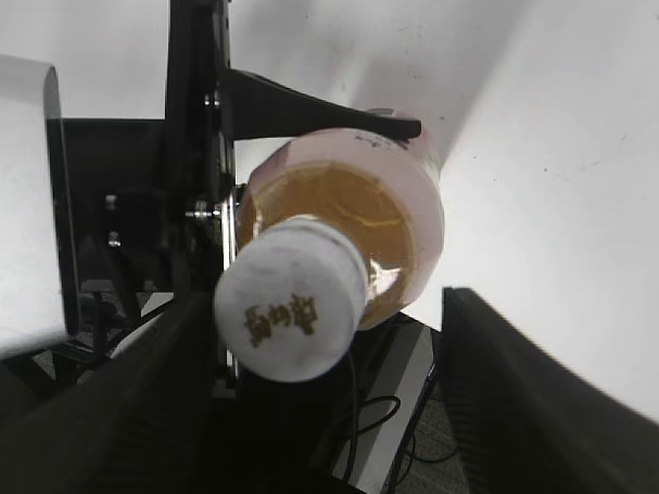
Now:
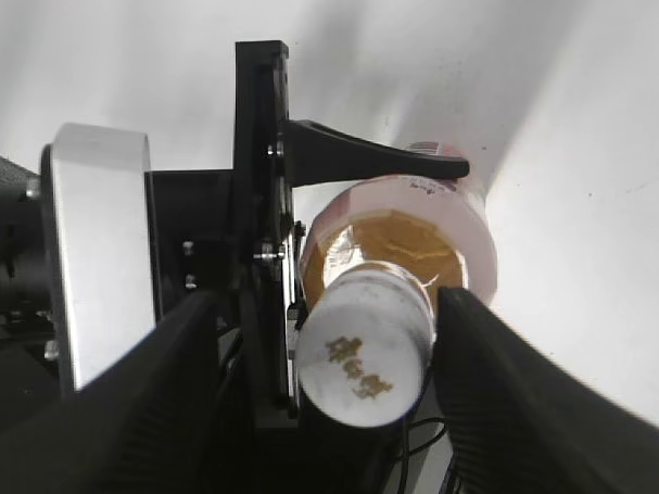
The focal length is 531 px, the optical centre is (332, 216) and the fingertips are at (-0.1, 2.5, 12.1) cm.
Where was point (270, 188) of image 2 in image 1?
[206, 141]
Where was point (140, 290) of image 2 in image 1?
[41, 240]
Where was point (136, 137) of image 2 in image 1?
[40, 67]
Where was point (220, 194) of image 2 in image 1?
[149, 146]
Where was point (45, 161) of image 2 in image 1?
out of view
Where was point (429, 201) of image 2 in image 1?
[373, 154]
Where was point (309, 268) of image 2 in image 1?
[243, 224]
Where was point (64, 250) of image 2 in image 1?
out of view
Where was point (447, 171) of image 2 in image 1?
[397, 129]
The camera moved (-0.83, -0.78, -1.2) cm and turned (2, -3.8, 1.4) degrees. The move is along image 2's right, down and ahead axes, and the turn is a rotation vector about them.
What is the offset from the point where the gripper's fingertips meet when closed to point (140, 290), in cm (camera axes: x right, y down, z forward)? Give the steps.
Same point in image 1: (41, 240)
Lens distortion: small
Without the rotation = (41, 240) rotated by (-2, 3.8, -1.4) degrees = (85, 264)
Parallax in x = 85 - 140 = -55 px
Pixels from centre = 85 - 332 = -247 px
Depth = (focal length · move right - pixels from centre · move ahead) / parallax = (531 · (-0.83) - (-247) · (-1.2)) / (-55) = (-440.73 - 296.4) / (-55) = -737.13 / (-55) = 13.4 cm
Right of the camera = (x - centre x) · depth / focal length = (140 - 332) · 13.4 / 531 = -4.8 cm
Down from the camera = (y - centre y) · depth / focal length = (290 - 216) · 13.4 / 531 = 1.9 cm
From the fingertips = (right, down, depth) - fingertips = (-4.8, 1.9, 13.4) - (-0.1, 2.5, 12.1) = (-4.7, -0.6, 1.3) cm
Is that point where the fingertips would close? no
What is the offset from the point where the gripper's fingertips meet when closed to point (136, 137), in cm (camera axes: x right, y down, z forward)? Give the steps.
Same point in image 1: (40, 67)
Lens distortion: small
Without the rotation = (40, 67) rotated by (-2, 3.8, -1.4) degrees = (83, 98)
Parallax in x = 83 - 136 = -53 px
Pixels from centre = 83 - 332 = -249 px
Depth = (focal length · move right - pixels from centre · move ahead) / parallax = (531 · (-0.83) - (-249) · (-1.2)) / (-53) = (-440.73 - 298.8) / (-53) = -739.53 / (-53) = 14.0 cm
Right of the camera = (x - centre x) · depth / focal length = (136 - 332) · 14.0 / 531 = -5.2 cm
Down from the camera = (y - centre y) · depth / focal length = (137 - 216) · 14.0 / 531 = -2.1 cm
From the fingertips = (right, down, depth) - fingertips = (-5.2, -2.1, 14.0) - (-0.1, 2.5, 12.1) = (-5.1, -4.6, 1.9) cm
Is that point where the fingertips would close? no
